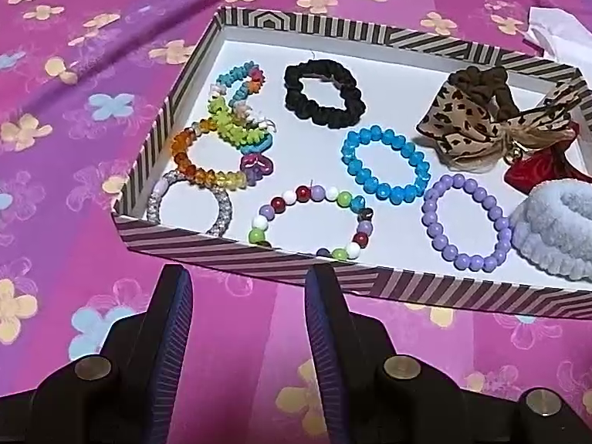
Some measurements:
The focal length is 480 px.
If you ran a tape measure from the lens to each object, which of the black scrunchie at pixel (303, 106) or the grey fluffy scrunchie at pixel (565, 228) would give the smaller reading? Answer: The grey fluffy scrunchie
If the robot shifts sideways to the camera's right, does it go away from or toward the white paper at pixel (565, 40)? Answer: Toward
The striped tray at pixel (462, 291) lands on which side, right or left, if the image is flipped side-to-side? Answer: Left
To tow the striped tray at pixel (462, 291) closer to the centre of the photo, which side of it should the rope be tied to, left or right? Answer: Left
If this scene were split into depth-ordered layers for compositing, would the layer for the black scrunchie at pixel (303, 106) sit above the layer for the grey fluffy scrunchie at pixel (565, 228)? Answer: No
In a largest-first ranking, would it be wrong to place the striped tray at pixel (462, 291) ahead of the grey fluffy scrunchie at pixel (565, 228)? Answer: No
